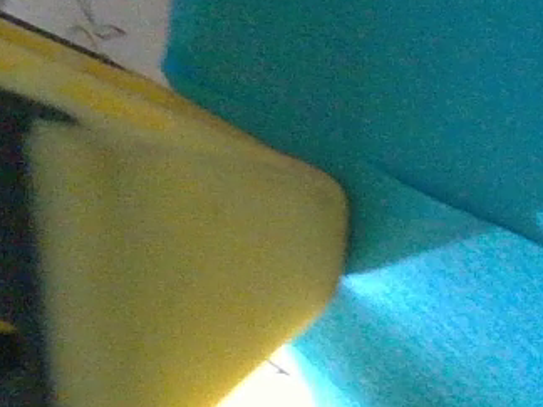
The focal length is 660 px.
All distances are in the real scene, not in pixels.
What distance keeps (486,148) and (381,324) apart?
2.5cm

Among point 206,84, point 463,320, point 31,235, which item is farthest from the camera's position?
point 206,84

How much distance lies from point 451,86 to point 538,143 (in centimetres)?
1.1

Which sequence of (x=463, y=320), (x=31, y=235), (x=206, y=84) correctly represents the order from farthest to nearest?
(x=206, y=84)
(x=463, y=320)
(x=31, y=235)

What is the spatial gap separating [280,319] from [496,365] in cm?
2.4

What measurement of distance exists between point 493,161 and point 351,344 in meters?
0.03

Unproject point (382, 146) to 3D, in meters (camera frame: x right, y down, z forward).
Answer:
(0.012, -0.006, 0.073)

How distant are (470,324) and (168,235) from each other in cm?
3.5

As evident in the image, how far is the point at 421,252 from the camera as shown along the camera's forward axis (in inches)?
2.82

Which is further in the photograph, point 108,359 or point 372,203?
point 372,203

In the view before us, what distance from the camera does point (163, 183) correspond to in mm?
53

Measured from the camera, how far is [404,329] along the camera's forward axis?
2.96 inches

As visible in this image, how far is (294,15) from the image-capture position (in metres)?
0.08

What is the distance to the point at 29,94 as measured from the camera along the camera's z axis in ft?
0.17

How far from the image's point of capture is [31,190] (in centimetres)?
4.8

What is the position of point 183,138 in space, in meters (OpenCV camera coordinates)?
(-0.008, -0.006, 0.061)

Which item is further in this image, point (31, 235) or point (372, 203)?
point (372, 203)

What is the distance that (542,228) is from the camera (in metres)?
0.06

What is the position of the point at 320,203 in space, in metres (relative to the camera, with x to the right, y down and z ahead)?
(0.005, 0.000, 0.072)

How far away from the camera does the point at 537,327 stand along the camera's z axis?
63mm

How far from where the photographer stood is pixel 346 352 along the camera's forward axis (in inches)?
3.25

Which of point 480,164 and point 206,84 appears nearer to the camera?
point 480,164
